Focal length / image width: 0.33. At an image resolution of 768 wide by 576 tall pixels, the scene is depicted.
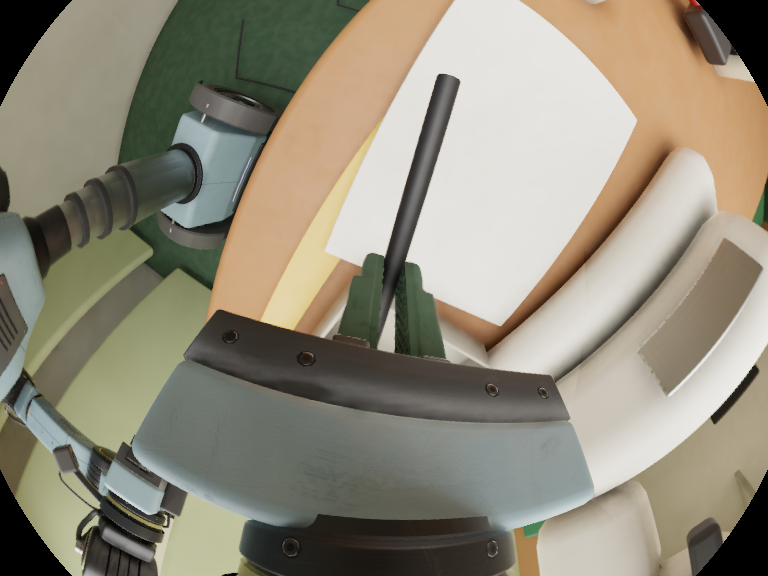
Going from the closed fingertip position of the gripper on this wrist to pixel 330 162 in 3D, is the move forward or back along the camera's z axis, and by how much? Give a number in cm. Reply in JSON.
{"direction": "forward", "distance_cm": 8.0}

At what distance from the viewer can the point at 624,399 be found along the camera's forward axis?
0.155m

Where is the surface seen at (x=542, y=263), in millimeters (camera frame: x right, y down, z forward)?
(199, -31, 279)

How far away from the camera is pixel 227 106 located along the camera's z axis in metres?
0.479

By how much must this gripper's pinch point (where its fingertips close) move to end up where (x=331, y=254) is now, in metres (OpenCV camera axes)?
(-0.063, -0.029, 0.133)

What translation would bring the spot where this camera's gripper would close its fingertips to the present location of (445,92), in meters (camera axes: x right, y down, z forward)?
(0.025, -0.081, -0.061)

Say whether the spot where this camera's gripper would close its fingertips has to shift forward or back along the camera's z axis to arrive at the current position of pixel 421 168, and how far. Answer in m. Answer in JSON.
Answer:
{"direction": "back", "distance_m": 0.041}

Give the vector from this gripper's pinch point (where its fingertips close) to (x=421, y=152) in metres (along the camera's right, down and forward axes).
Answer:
(0.014, -0.054, -0.044)

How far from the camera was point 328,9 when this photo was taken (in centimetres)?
52.8

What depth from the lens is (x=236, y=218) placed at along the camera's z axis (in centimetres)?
26.7

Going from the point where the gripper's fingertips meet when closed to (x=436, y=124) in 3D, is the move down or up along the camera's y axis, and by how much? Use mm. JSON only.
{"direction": "up", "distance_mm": 66}

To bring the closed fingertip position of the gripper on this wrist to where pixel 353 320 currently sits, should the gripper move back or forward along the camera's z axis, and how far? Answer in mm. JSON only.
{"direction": "back", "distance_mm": 60}

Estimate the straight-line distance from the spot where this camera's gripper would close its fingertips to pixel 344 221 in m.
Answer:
0.130

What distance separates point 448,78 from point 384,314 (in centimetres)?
13.5

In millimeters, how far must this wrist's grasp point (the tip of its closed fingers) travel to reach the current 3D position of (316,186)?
153

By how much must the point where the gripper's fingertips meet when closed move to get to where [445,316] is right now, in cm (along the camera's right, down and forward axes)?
(7.8, 4.8, 18.1)

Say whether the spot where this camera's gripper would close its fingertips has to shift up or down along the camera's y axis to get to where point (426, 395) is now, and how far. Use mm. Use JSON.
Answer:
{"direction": "down", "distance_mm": 36}

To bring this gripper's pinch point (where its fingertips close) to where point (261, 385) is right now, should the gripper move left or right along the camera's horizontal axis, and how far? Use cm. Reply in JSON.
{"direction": "left", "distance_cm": 3.0}
